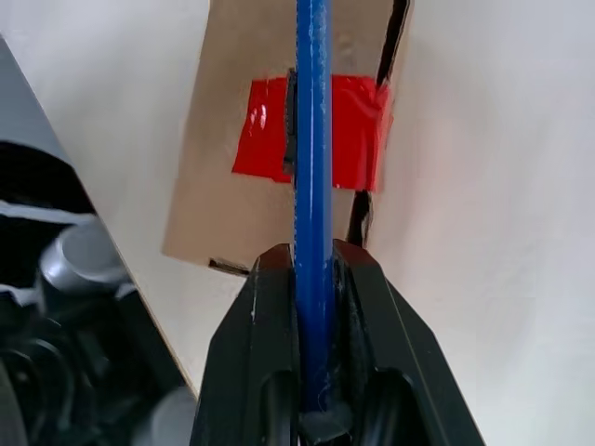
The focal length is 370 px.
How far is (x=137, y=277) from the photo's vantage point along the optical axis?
0.282 metres

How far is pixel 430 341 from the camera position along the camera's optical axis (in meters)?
0.064

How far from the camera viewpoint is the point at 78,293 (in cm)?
37.7

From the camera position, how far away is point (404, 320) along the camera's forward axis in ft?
0.215

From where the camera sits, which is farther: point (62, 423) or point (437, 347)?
point (62, 423)

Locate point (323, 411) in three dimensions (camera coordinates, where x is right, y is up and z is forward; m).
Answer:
(0.006, -0.034, 0.066)

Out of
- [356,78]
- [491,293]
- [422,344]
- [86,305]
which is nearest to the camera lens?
[422,344]

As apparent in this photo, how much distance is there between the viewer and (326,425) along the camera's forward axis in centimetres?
6.5

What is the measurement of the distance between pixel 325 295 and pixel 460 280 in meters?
0.146

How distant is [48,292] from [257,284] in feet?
1.227

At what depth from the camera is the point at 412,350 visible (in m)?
0.060

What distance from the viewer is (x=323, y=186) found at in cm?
7.2

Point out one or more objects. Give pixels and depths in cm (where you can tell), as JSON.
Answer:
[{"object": "cutter", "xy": [313, 139], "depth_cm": 7.4}, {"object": "red tape", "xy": [349, 130]}]

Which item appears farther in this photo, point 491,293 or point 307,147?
point 491,293

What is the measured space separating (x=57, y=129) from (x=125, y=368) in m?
0.228

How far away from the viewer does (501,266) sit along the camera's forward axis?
7.20 inches

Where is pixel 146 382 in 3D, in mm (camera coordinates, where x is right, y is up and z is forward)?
(-137, -153, 356)

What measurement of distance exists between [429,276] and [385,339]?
0.145 meters
